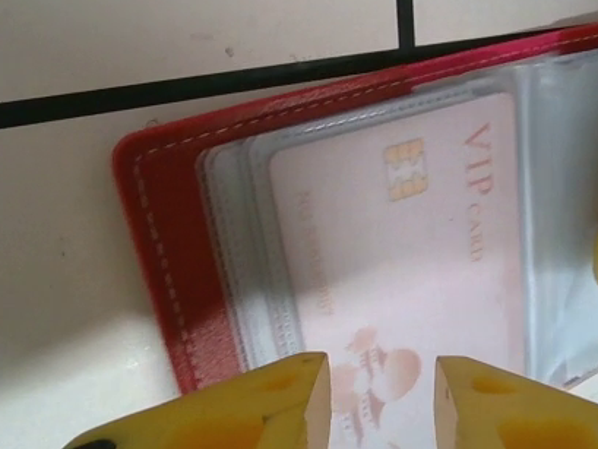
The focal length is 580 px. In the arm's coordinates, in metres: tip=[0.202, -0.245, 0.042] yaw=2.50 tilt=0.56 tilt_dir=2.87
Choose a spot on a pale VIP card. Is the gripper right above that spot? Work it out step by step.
Pale VIP card: at (399, 255)
Spot straight below the gripper: (314, 311)
Gap right in the picture ≈ 0.019 m
Gap up in the picture ≈ 0.008 m
Picture right, in the arm's axes = (cos(yaw), sin(yaw)) = (cos(2.50), sin(2.50)) = (-0.801, 0.598)
Picture up, in the arm's axes = (-sin(yaw), cos(yaw)) = (-0.598, -0.801)
Move = gap right × picture right + gap up × picture up = 0.019 × (-0.801, 0.598) + 0.008 × (-0.598, -0.801) = (-0.020, 0.005) m
Target = tip + move = (0.202, -0.245) + (-0.020, 0.005) = (0.182, -0.240) m
Distance to move = √((-0.020)² + 0.005²) = 0.021 m
Lined up (within 0.02 m)? 0.021 ≥ 0.02, so no
